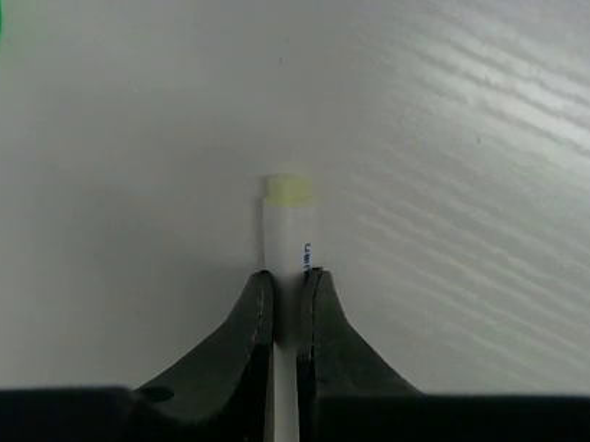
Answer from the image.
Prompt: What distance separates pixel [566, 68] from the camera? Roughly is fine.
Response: Roughly 14 cm from the viewpoint.

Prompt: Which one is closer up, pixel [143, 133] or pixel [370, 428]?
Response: Pretty sure it's pixel [370, 428].

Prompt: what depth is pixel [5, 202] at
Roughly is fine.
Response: Somewhere near 16 cm.

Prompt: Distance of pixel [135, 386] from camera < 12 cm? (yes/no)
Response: No

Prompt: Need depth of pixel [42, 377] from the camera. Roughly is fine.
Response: 16 cm, roughly.

